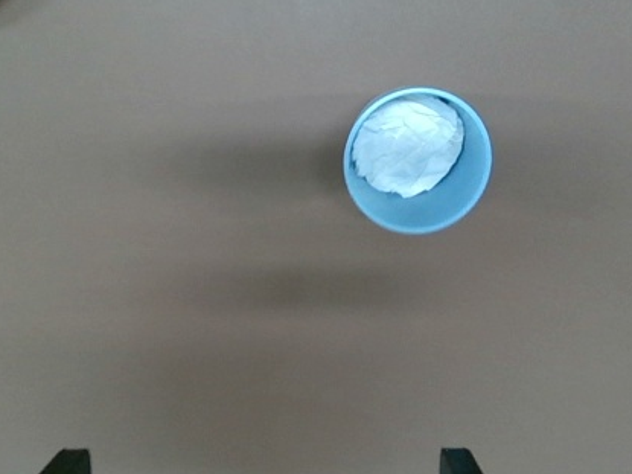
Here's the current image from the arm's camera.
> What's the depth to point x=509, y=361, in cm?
About 47.0cm.
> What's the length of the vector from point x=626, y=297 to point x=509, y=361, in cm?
About 10.0cm.
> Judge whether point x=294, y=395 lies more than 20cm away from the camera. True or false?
True.
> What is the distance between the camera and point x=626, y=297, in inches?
17.7in, roughly.
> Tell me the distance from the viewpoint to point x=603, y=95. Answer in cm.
Looks like 40.4cm.
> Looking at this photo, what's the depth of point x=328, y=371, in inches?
About 18.8in from the camera.
